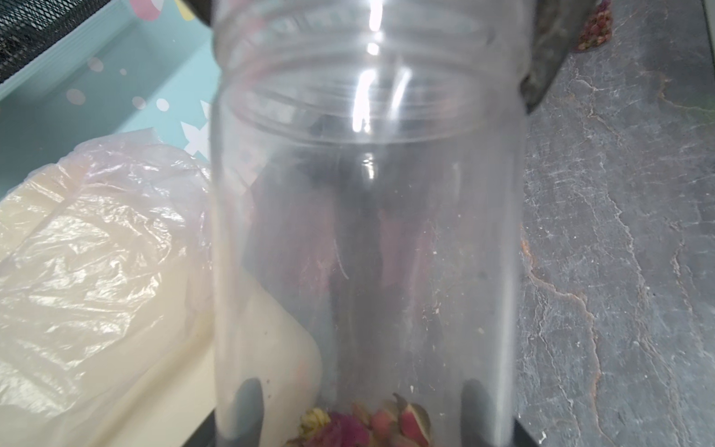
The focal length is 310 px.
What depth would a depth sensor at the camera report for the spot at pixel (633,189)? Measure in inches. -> 11.7 in
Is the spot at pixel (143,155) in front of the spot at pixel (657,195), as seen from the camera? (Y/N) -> Y
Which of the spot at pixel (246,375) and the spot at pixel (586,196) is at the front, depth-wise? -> the spot at pixel (246,375)
